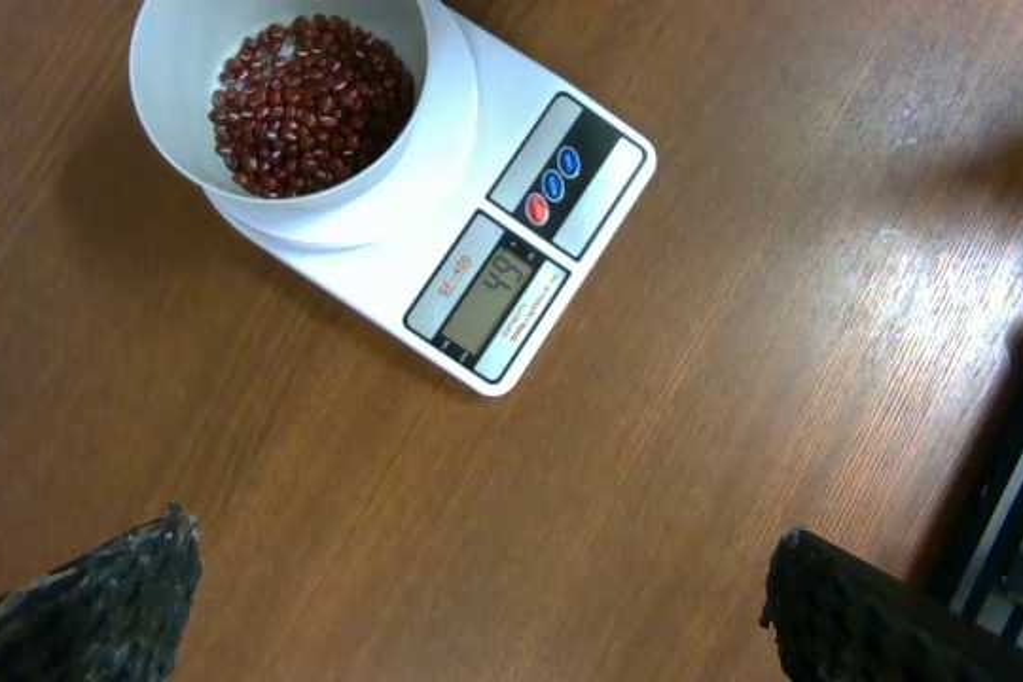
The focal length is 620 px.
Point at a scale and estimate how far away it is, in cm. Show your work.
Location: (457, 254)
Edge pixels: (348, 306), (518, 53)
Apparent span = √((518 − 348)² + (306 − 53)²) = 305 px
Physical span ≈ 15.2 cm
Depth = focal length × physical span ÷ apparent span = 620 × 15.2 ÷ 305 = 30.9 cm
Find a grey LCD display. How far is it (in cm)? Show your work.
Location: (502, 277)
Edge pixels: (458, 345), (517, 257)
Apparent span = √((517 − 458)² + (345 − 257)²) = 106 px
Physical span ≈ 5.2 cm
Depth = focal length × physical span ÷ apparent span = 620 × 5.2 ÷ 106 = 30.4 cm
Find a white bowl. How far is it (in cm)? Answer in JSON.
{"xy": [192, 31], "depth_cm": 26.2}
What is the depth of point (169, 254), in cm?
32.2
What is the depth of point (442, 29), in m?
0.297
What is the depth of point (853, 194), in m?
0.325
